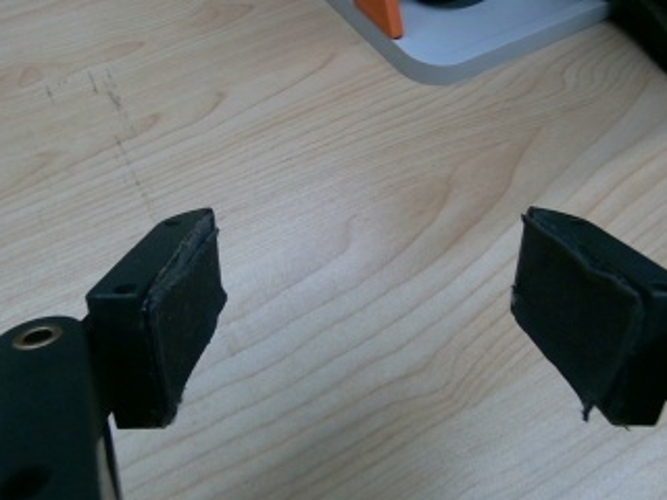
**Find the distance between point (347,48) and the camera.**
Somewhere near 9.7 in.

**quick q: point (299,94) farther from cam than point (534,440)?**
Yep

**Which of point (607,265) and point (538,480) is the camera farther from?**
Farther: point (538,480)

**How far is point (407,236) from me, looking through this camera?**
It's roughly 7.3 in from the lens.

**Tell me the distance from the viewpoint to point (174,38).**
9.7 in or so.

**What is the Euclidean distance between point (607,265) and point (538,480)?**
Best guess: 3.6 in.

